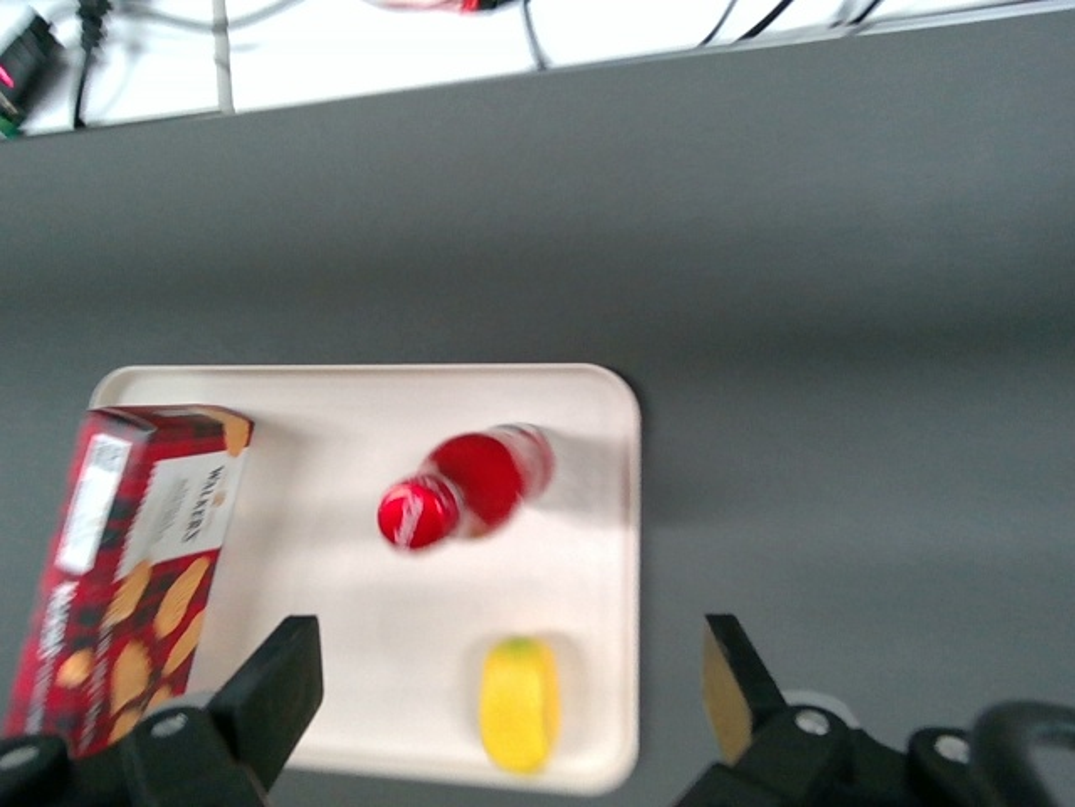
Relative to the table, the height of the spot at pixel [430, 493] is 173 mm.
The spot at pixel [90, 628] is 97 mm above the table.
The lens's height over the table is 409 mm.
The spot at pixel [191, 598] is 16 mm above the table.
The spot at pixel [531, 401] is 0 mm above the table.
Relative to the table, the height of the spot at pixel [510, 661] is 40 mm.
